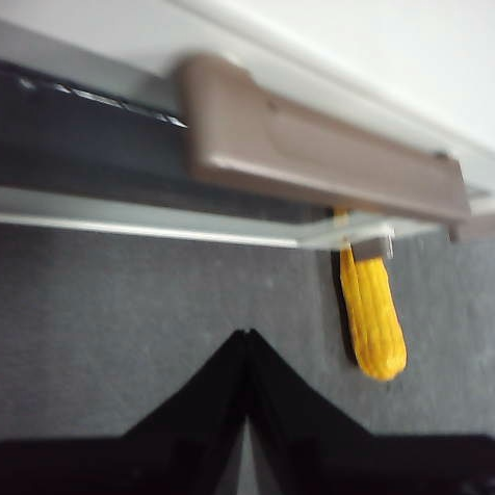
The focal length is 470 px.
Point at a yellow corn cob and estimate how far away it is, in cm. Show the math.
Location: (376, 333)
Endpoints: (349, 318), (394, 309)
Size in pixels = sqrt((394 - 349)^2 + (318 - 309)^2) = 46 px
Physical size: about 4.0 cm
Distance = focal length * physical size / size in pixels = 470 * 4.0 / 46 = 40.9 cm
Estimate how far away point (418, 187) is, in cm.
16.3
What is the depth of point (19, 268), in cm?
24.9
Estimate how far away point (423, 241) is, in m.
0.575
